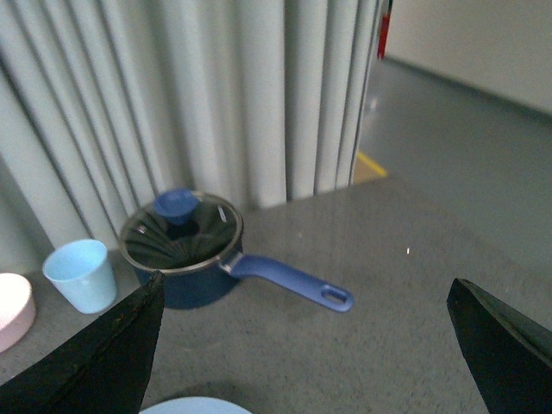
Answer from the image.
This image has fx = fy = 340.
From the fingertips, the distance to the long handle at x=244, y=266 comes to 34.4 centimetres.
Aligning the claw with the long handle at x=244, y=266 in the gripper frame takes 4.9 centimetres left and 21.1 centimetres down.
